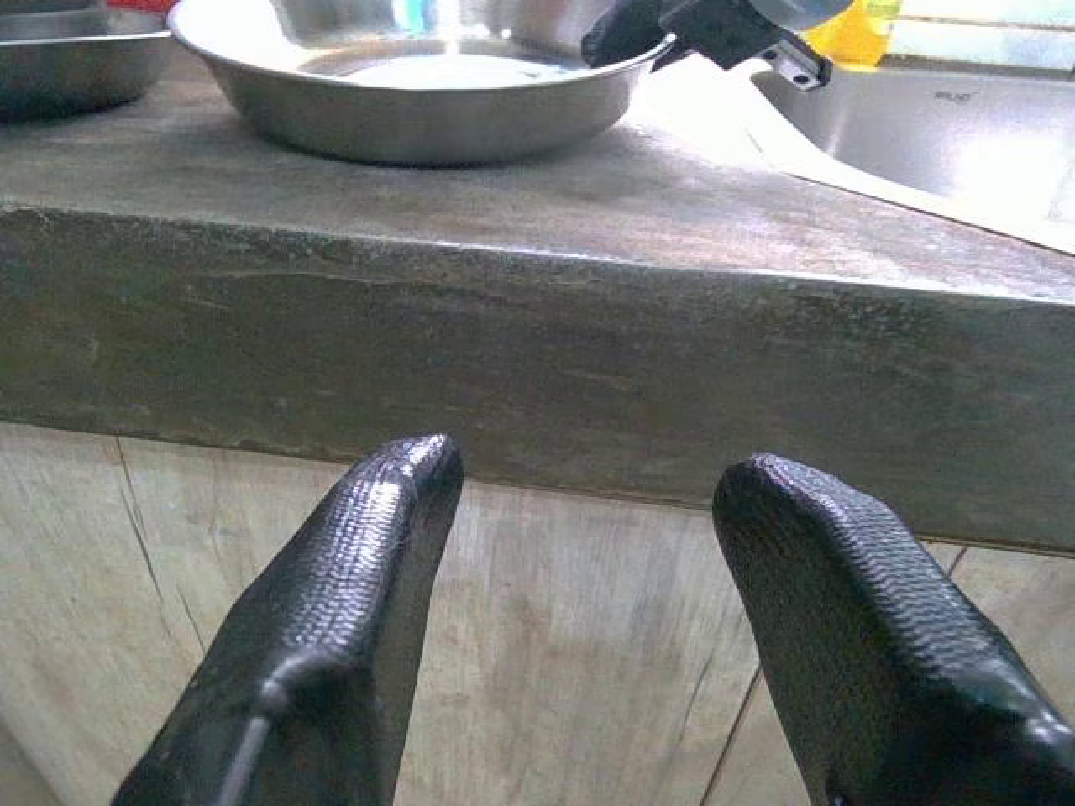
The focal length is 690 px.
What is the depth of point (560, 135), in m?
0.233
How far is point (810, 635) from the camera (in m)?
0.074
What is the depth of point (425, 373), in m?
0.198
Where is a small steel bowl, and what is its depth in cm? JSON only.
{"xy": [501, 108], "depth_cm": 20.4}
